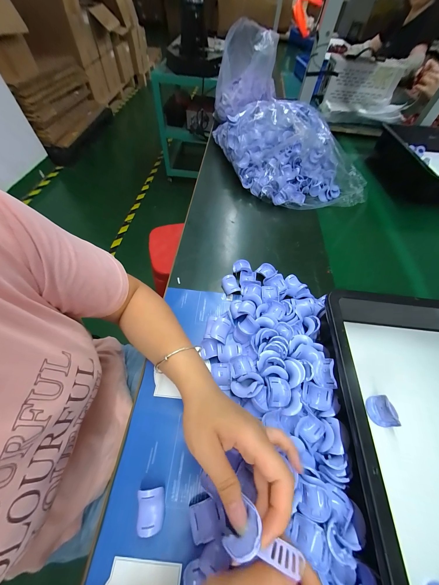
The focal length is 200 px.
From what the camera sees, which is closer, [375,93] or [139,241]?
[375,93]

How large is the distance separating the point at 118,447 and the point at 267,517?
11.10 inches

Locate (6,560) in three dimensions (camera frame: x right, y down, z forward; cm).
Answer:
(-16.2, 20.4, 15.5)

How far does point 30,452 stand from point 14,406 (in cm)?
5.0

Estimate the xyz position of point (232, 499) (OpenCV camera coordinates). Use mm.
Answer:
(10, 160, 158)

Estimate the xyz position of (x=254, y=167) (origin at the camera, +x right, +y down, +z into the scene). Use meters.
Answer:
(0.086, -0.310, 0.506)

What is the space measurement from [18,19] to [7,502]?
254.0 cm

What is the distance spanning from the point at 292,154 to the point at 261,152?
0.077 metres

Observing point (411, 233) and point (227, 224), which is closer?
point (227, 224)

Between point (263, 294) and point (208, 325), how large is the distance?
4.56 inches

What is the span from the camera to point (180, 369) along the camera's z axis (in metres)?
0.237

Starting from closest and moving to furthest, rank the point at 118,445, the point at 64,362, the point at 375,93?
the point at 64,362
the point at 118,445
the point at 375,93

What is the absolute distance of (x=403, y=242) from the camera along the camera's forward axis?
643 mm

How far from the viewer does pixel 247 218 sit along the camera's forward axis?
1.690 ft

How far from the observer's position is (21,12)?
4.392ft

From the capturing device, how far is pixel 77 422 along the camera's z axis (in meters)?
0.218

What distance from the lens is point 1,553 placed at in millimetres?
152

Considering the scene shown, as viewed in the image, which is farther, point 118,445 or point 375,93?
point 375,93

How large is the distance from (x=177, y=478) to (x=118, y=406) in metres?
0.151

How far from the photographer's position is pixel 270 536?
0.135 m

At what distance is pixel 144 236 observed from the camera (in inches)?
64.22

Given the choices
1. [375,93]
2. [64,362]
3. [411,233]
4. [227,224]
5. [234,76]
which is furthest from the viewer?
[375,93]

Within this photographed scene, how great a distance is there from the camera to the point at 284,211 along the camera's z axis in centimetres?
51.5
